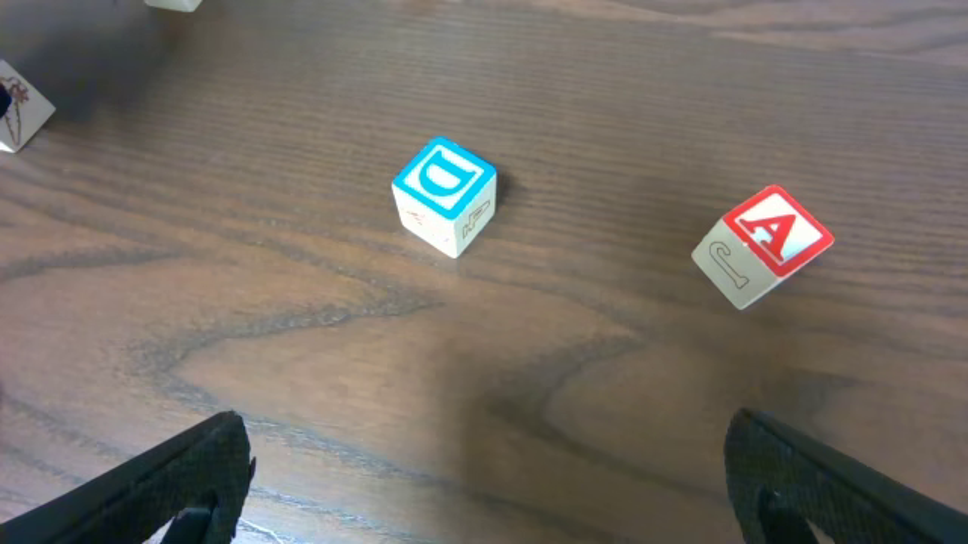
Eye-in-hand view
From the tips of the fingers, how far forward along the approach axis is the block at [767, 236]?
Around 9.1 cm.
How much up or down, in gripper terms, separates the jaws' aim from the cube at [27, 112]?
Up by 4.4 cm.
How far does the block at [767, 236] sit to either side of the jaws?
Right by 10.1 cm.
